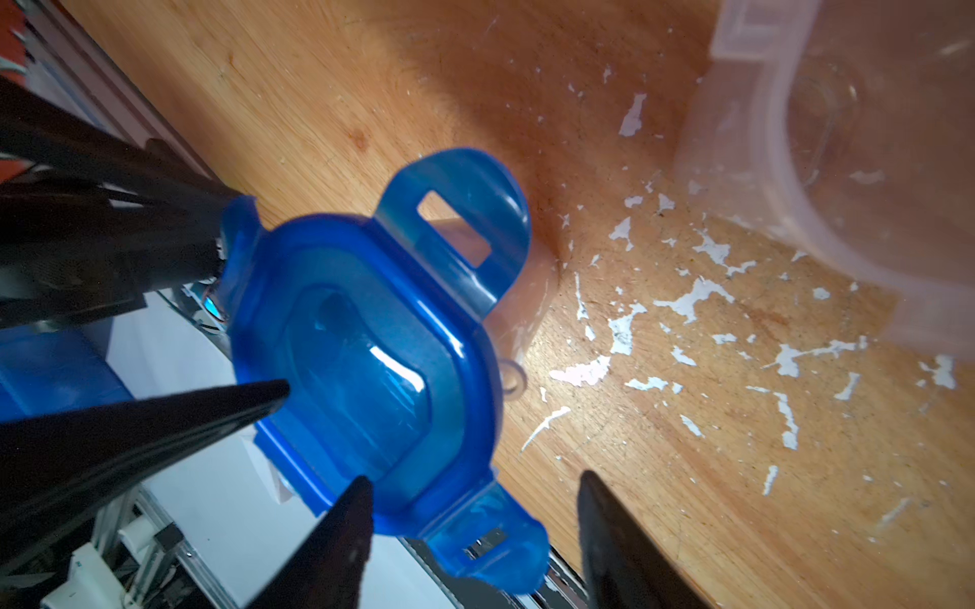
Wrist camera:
**Question:** State the gripper-frame displacement from the fingertips to the blue lid near (357,303). [cm]
**Answer:** left by 2.9 cm, up by 5.1 cm and forward by 0.9 cm

